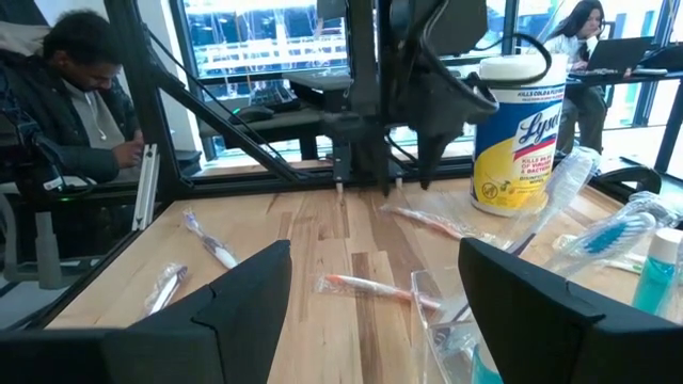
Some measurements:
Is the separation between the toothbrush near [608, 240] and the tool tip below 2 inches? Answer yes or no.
no
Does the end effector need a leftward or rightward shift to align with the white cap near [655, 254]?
right
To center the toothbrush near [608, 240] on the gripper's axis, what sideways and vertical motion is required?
right 4.5 inches and down 0.9 inches
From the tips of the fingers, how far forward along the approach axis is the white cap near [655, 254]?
5.6 inches
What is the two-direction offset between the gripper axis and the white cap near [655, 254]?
right 9.2 inches and down 3.4 inches
